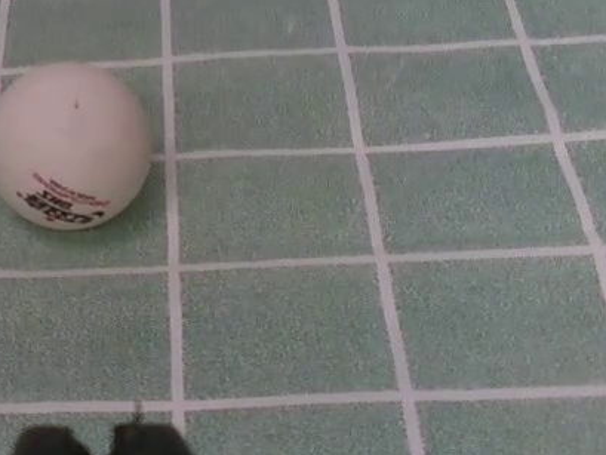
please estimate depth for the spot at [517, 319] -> The spot at [517, 319] appears at a camera distance of 317 millimetres.
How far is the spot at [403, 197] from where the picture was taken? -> The spot at [403, 197] appears at a camera distance of 344 millimetres.
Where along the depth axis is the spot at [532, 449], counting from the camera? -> The distance from the camera to the spot at [532, 449] is 292 millimetres.
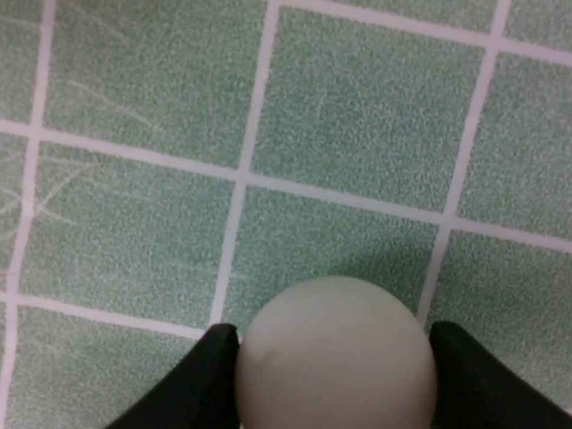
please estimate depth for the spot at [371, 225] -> The spot at [371, 225] appears at a camera distance of 124 millimetres.
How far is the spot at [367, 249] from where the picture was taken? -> The spot at [367, 249] appears at a camera distance of 125 millimetres.
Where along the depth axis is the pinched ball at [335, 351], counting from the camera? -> The distance from the camera to the pinched ball at [335, 351] is 95 millimetres.
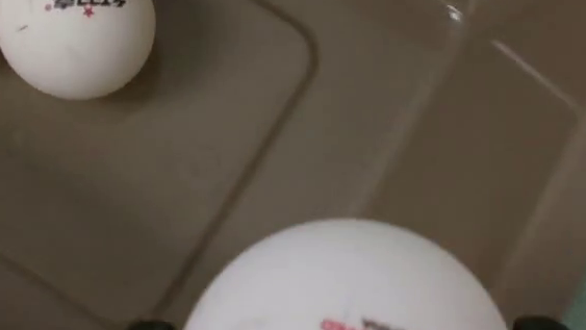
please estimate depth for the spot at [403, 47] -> The spot at [403, 47] appears at a camera distance of 275 millimetres.
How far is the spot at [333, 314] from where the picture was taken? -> The spot at [333, 314] appears at a camera distance of 95 millimetres.
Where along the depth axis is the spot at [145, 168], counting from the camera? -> The distance from the camera to the spot at [145, 168] is 260 millimetres.
